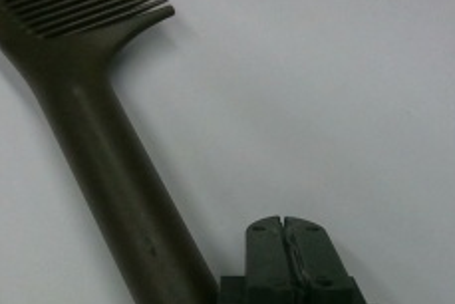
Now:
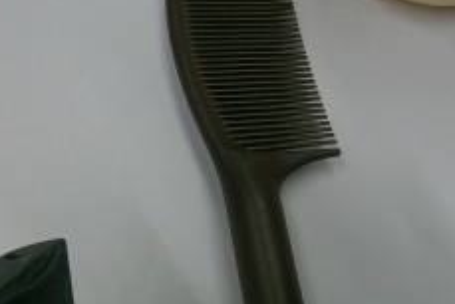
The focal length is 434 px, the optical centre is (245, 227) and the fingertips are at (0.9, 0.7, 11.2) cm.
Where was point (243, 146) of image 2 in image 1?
[47, 37]
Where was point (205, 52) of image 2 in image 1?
out of view
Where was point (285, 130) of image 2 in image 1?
[98, 4]
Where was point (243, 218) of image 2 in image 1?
[62, 116]
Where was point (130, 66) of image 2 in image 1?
out of view
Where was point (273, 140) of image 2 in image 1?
[85, 20]
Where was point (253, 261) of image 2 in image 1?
[84, 163]
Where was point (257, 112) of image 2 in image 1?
out of view
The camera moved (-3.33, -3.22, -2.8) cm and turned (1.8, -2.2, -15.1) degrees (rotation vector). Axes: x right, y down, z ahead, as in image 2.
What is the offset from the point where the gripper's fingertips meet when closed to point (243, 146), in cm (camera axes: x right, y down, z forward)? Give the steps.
Match in image 1: (47, 37)
Lens distortion: small
Without the rotation = (47, 37) rotated by (-1.8, 2.2, 15.1) degrees = (122, 14)
Parallax in y = 14 - 146 = -132 px
Pixels from centre = 14 - 227 = -213 px
Depth = (focal length × move down - pixels from centre × move ahead) / parallax = (434 × (-3.22) - (-213) × (-2.8)) / (-132) = (-1397.48 - 596.4) / (-132) = -1993.88 / (-132) = 15.1 cm
Right of the camera = (x - centre x) × depth / focal length = (243 - 245) × 15.1 / 434 = -0.1 cm
Down from the camera = (y - centre y) × depth / focal length = (146 - 227) × 15.1 / 434 = -2.8 cm
From the fingertips = (right, down, depth) - fingertips = (-0.1, -2.8, 15.1) - (0.9, 0.7, 11.2) = (-1.0, -3.5, 3.9) cm
Between the fingers? no
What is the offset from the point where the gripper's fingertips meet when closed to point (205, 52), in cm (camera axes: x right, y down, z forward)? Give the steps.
Match in image 1: out of view, so can't triangulate
Estimated depth ≈ 15.9 cm
Right of the camera = (x - centre x) × depth / focal length = (205 - 245) × 15.9 / 434 = -1.5 cm
Down from the camera = (y - centre y) × depth / focal length = (52 - 227) × 15.9 / 434 = -6.4 cm
From the fingertips = (right, down, depth) - fingertips = (-1.5, -6.4, 15.9) - (0.9, 0.7, 11.2) = (-2.4, -7.1, 4.7) cm
Between the fingers? no
